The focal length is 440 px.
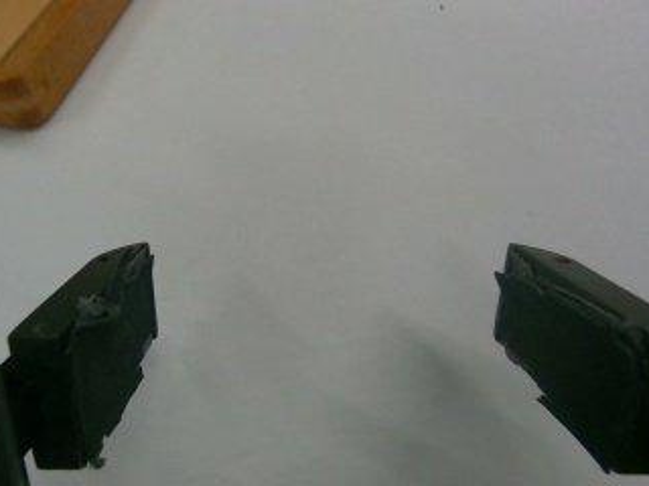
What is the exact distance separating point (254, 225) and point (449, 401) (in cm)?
7.3

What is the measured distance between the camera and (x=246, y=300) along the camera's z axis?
0.122 metres

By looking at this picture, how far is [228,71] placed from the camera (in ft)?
0.557

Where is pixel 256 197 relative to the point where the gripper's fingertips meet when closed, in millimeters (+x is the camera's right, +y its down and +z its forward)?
(-21, -21, 28)

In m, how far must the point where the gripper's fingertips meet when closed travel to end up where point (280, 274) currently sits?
0.019

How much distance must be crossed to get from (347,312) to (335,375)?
18mm

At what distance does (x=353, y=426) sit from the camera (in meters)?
0.109

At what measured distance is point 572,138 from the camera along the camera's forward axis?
6.74 inches

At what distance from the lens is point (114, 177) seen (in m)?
0.138

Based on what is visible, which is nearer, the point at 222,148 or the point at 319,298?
the point at 319,298

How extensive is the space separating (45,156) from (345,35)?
129 mm

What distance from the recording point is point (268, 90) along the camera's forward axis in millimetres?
167

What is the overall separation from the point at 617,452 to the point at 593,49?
0.636 ft

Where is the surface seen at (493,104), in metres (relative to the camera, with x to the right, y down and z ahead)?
(0.065, -0.054, 0.177)

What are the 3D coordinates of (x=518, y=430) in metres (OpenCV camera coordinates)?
(0.048, 0.047, 0.113)

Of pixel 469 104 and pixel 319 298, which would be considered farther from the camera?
pixel 469 104

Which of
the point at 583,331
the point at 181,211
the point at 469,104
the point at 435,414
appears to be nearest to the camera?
the point at 583,331

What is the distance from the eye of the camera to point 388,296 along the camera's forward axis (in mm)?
128

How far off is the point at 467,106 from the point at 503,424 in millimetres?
116

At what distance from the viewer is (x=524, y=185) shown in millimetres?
156

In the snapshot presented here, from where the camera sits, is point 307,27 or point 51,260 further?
point 307,27

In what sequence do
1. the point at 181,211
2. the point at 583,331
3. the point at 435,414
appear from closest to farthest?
the point at 583,331, the point at 435,414, the point at 181,211

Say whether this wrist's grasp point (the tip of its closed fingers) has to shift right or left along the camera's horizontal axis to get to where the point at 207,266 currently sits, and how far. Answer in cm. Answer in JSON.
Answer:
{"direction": "left", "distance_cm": 3.3}

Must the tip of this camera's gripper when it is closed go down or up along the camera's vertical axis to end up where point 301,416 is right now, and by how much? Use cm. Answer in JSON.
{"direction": "down", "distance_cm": 3.6}

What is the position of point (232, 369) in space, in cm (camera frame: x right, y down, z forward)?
(-2.4, 3.3, 11.2)

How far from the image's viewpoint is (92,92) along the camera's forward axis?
157 millimetres

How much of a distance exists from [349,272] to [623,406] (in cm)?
7.5
